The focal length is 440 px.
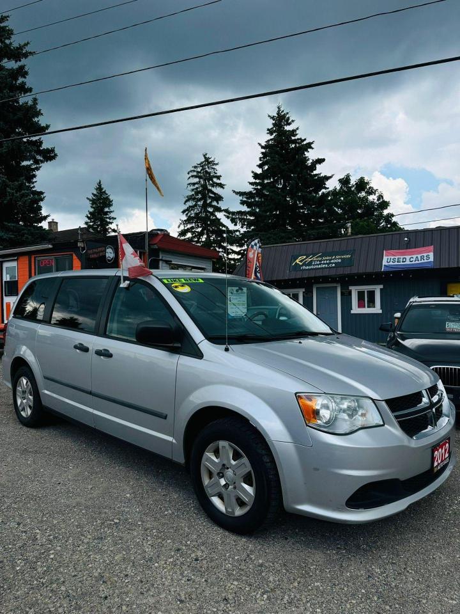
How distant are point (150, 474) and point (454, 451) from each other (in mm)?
2320

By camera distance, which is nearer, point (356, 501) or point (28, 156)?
point (356, 501)

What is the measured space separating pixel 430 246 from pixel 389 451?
50.6 feet

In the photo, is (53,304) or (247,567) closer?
(247,567)

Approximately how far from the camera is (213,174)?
50.2 m

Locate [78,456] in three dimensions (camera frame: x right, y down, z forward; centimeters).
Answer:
(-141, 139, 404)

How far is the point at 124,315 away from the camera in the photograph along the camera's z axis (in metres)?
3.71

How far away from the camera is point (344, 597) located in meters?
2.16

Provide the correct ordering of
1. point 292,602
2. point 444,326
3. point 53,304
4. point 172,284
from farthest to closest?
point 444,326 → point 53,304 → point 172,284 → point 292,602

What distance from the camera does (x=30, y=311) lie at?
5.02 m

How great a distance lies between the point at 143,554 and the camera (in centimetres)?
251

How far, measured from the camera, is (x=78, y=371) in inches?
155

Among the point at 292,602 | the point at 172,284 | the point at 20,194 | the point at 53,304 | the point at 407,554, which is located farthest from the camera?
the point at 20,194

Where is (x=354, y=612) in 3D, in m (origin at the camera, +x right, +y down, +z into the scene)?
(0.59, 1.44, 2.05)

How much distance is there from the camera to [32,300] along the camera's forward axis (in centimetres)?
507

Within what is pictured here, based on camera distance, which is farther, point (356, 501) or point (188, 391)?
point (188, 391)

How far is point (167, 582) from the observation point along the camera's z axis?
2.27 meters

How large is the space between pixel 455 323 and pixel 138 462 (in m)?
5.16

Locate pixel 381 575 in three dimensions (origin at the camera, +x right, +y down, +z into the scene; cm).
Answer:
(81, 144, 234)

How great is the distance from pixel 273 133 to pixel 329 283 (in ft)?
68.9

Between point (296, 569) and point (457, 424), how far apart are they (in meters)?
3.81

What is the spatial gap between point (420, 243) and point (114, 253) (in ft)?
36.5

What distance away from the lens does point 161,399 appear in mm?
3115
